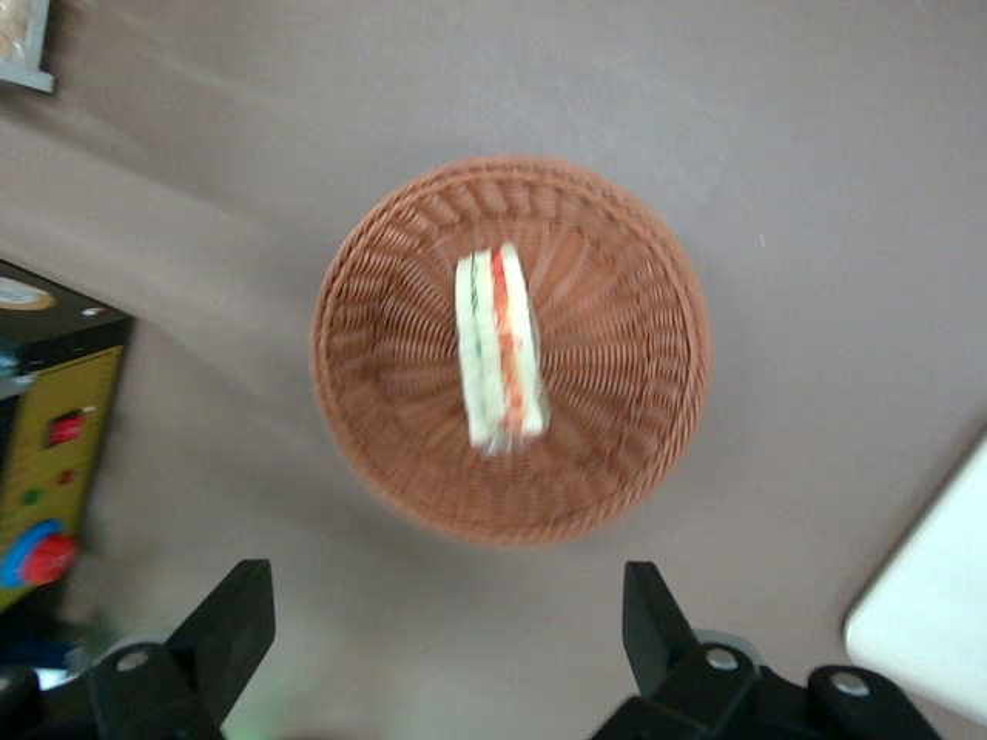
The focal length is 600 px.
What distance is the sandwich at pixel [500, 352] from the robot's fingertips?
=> 23.9 cm
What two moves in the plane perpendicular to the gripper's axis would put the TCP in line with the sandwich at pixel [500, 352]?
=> right by 1.5 cm; up by 3.0 cm
